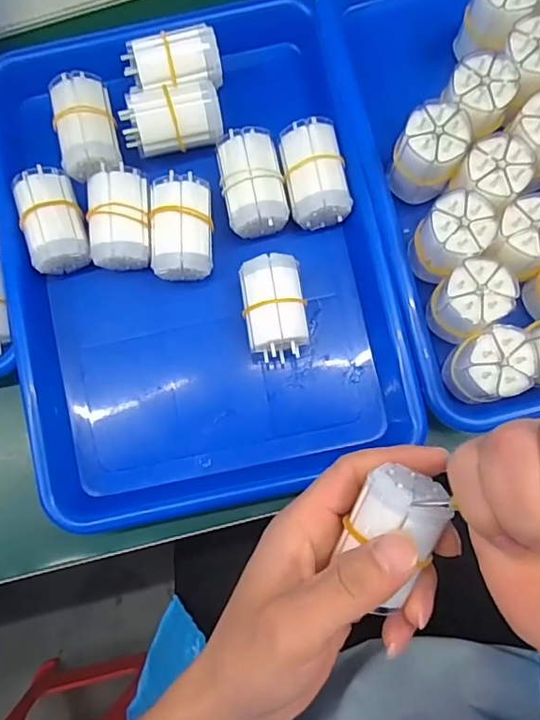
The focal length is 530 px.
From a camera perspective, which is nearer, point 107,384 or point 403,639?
point 403,639

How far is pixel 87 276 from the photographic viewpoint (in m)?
0.38

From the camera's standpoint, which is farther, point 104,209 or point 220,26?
point 220,26

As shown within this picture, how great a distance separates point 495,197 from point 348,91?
123 mm

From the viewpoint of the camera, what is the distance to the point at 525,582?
20.3 cm

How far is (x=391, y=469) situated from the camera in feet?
0.80

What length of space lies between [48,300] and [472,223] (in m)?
0.28

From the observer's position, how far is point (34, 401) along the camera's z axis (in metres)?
0.34

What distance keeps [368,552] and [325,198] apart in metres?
0.22

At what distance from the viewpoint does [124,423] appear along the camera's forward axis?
35.7cm

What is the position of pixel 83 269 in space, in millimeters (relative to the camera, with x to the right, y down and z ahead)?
(-133, -64, 381)

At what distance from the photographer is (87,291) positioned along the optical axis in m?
0.38

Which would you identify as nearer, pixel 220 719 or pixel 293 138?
pixel 220 719

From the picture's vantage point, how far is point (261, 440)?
35.5 centimetres

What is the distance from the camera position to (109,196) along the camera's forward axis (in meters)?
0.34

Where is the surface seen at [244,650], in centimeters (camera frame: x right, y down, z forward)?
(-1.1, 11.9, 21.2)

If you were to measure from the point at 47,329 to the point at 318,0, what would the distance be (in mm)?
289

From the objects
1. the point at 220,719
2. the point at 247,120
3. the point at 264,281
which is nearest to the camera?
the point at 220,719

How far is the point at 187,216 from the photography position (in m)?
0.34

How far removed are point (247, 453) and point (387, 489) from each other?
0.468 feet

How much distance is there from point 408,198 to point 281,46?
14.7 cm

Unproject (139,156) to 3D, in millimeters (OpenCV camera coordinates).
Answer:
(-88, -137, 363)

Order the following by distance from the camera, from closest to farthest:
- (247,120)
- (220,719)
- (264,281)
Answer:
1. (220,719)
2. (264,281)
3. (247,120)
